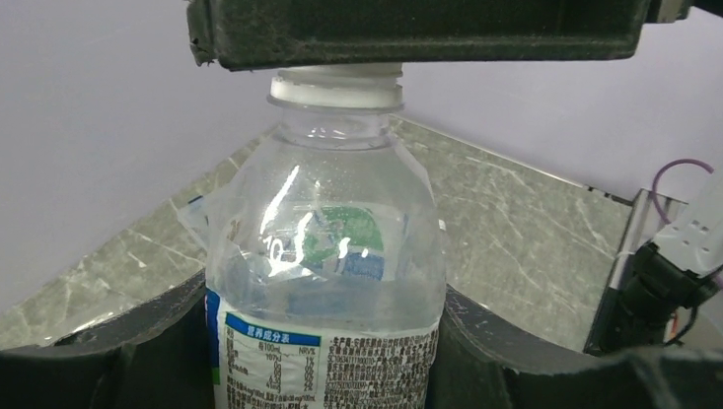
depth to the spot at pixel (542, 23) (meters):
0.08
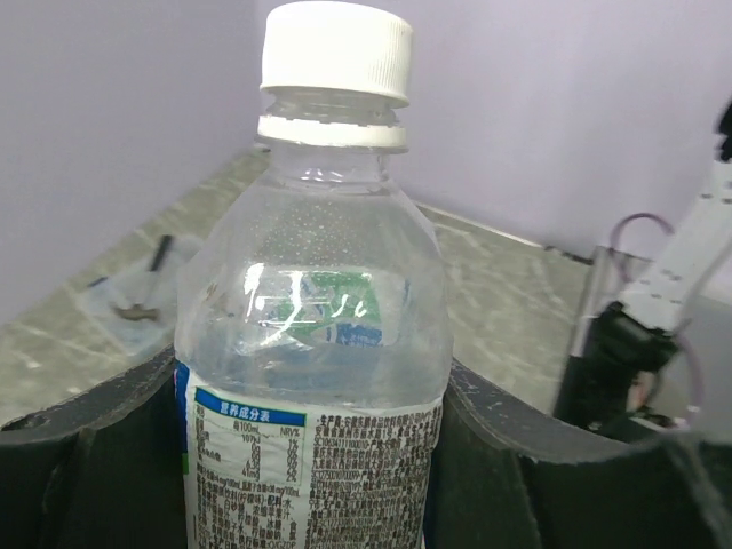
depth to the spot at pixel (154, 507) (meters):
0.09
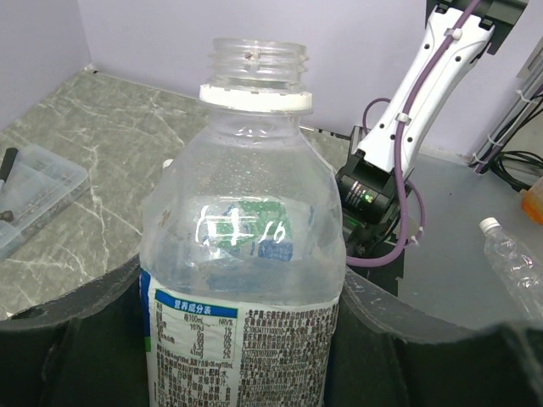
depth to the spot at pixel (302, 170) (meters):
0.10
